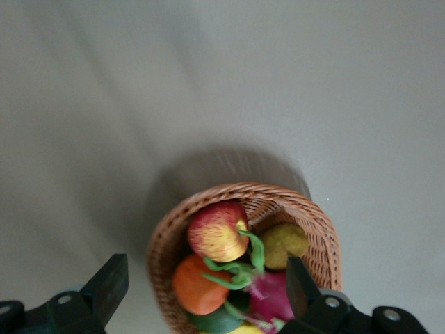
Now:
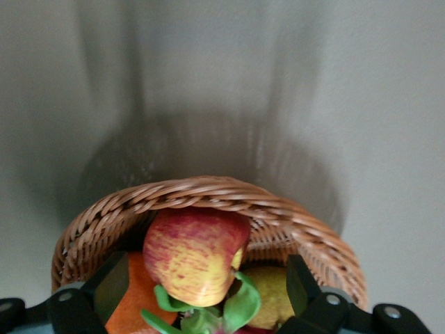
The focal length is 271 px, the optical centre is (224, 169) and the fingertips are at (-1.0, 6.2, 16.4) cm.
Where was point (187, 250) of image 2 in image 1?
[208, 230]
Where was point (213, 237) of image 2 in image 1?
[218, 218]
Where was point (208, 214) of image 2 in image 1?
[211, 208]
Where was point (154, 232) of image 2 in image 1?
[189, 231]
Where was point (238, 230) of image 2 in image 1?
[231, 209]
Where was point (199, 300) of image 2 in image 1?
[227, 254]
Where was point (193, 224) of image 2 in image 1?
[206, 216]
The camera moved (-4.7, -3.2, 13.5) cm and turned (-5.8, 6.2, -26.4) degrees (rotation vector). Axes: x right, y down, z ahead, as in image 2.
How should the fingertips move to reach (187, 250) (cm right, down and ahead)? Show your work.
Match in image 1: (208, 230)
Lens distortion: small
Corrected for the turn = (208, 230) rotated by (5.8, -6.2, 26.4) degrees = (160, 183)
Parallax in y = 183 − 250 = -67 px
Pixels from centre = 183 − 169 = 14 px
Depth = (focal length × move down − pixels from centre × move ahead) ÷ parallax = (271 × (-3.2) − 14 × 13.5) ÷ (-67) = (-867.2 − 189) ÷ (-67) = -1056.2 ÷ (-67) = 15.8 cm
Right of the camera = (x − centre x) × depth ÷ focal length = (187 − 224) × 15.8 ÷ 271 = -2.2 cm
Down from the camera = (y − centre y) × depth ÷ focal length = (250 − 169) × 15.8 ÷ 271 = 4.7 cm
Offset = (right, down, depth) − fingertips = (-2.2, 4.7, 15.8) − (-1.0, 6.2, 16.4) = (-1.2, -1.5, -0.6) cm
Between the fingers? maybe
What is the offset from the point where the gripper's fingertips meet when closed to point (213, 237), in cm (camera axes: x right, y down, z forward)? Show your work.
Match in image 1: (218, 218)
Lens distortion: small
Corrected for the turn = (218, 218) rotated by (5.8, -6.2, 26.4) degrees = (175, 177)
Parallax in y = 177 − 237 = -60 px
Pixels from centre = 177 − 169 = 8 px
Depth = (focal length × move down − pixels from centre × move ahead) ÷ parallax = (271 × (-3.2) − 8 × 13.5) ÷ (-60) = (-867.2 − 108) ÷ (-60) = -975.2 ÷ (-60) = 16.3 cm
Right of the camera = (x − centre x) × depth ÷ focal length = (213 − 224) × 16.3 ÷ 271 = -0.7 cm
Down from the camera = (y − centre y) × depth ÷ focal length = (237 − 169) × 16.3 ÷ 271 = 4.1 cm
Offset = (right, down, depth) − fingertips = (-0.7, 4.1, 16.3) − (-1.0, 6.2, 16.4) = (0.3, -2.1, -0.1) cm
Between the fingers? no
